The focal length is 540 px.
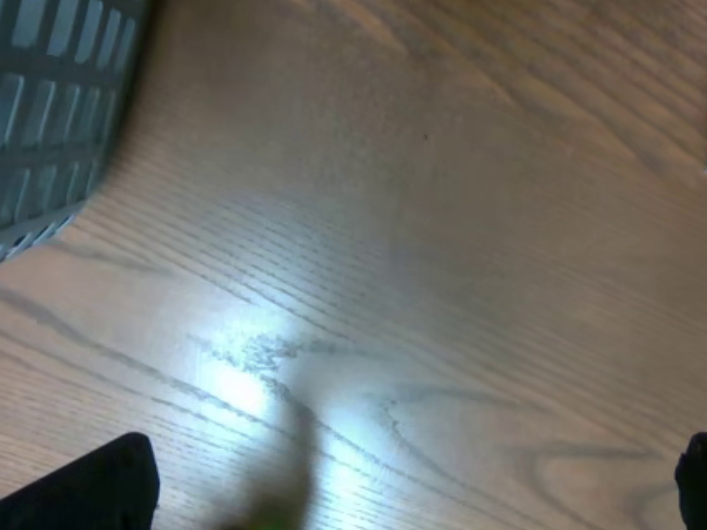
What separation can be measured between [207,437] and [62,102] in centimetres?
23.7

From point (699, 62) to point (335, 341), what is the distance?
29.4cm

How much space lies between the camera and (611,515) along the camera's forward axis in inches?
15.16

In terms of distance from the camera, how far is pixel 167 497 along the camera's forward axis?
394 millimetres

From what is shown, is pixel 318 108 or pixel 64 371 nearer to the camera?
pixel 318 108

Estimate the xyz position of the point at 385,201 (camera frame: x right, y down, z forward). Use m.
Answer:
(0.021, -0.040, 0.344)

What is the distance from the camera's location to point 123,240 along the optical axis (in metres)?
0.356

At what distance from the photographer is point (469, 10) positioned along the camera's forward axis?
12.53 inches

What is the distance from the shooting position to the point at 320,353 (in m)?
0.367

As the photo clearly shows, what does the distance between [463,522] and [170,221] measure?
29.5 centimetres

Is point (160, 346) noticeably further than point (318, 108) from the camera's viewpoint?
Yes

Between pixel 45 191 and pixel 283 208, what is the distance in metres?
0.130

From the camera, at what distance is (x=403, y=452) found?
1.248ft

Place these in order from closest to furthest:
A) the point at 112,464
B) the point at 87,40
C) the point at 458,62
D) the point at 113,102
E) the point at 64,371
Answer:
the point at 112,464 → the point at 87,40 → the point at 113,102 → the point at 458,62 → the point at 64,371

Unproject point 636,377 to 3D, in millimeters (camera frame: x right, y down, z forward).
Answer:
(201, 81, 362)

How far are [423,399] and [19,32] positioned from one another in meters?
0.294

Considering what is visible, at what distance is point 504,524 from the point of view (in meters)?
0.389

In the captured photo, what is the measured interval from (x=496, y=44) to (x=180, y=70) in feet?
0.621

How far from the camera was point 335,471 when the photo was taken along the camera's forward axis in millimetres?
385

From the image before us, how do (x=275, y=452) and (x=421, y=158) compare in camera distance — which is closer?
(x=421, y=158)

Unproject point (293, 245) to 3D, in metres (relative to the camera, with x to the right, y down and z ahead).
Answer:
(-0.037, -0.013, 0.353)

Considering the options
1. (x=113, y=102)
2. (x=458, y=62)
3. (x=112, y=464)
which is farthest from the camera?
(x=458, y=62)

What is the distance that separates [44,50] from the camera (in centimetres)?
21.0
